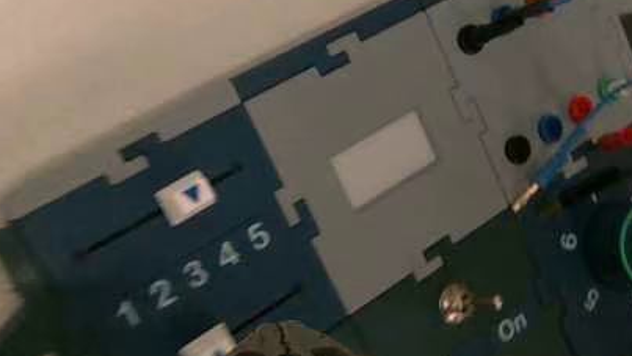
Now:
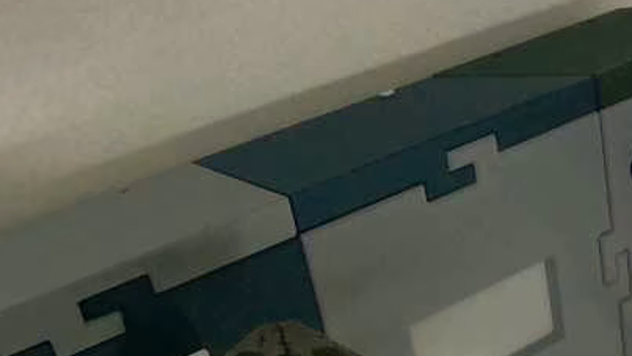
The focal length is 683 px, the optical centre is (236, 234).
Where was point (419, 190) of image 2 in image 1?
[313, 69]
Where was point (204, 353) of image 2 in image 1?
[198, 172]
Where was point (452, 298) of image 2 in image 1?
[354, 138]
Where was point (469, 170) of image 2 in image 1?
[343, 55]
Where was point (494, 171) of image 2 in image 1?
[360, 54]
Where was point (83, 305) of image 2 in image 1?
[122, 152]
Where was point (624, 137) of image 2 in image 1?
[448, 25]
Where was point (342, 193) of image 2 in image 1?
[264, 75]
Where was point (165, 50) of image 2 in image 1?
[149, 46]
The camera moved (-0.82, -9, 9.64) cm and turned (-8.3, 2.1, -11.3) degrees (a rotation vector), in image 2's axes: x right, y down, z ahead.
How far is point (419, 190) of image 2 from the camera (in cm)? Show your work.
Same point in image 1: (313, 69)
Lens distortion: small
Corrected for the turn = (313, 69) rotated by (8.3, -2.1, 11.3) degrees = (333, -22)
Parallax in y = -22 − 190 = -212 px
Pixels from centre = -22 − 234 = -256 px
Depth = (focal length × move down − pixels from centre × move ahead) ÷ parallax = (683 × (-9) − (-256) × 9.64) ÷ (-212) = (-6147 − (-2467.84)) ÷ (-212) = -3679.16 ÷ (-212) = 17.4 cm
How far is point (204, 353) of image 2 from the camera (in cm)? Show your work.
Same point in image 1: (198, 172)
Lens distortion: small
Corrected for the turn = (198, 172) rotated by (8.3, -2.1, 11.3) degrees = (195, 62)
Parallax in y = 62 − 353 = -291 px
Pixels from centre = 62 − 234 = -172 px
Depth = (focal length × move down − pixels from centre × move ahead) ÷ parallax = (683 × (-9) − (-172) × 9.64) ÷ (-291) = (-6147 − (-1658.08)) ÷ (-291) = -4488.92 ÷ (-291) = 15.4 cm
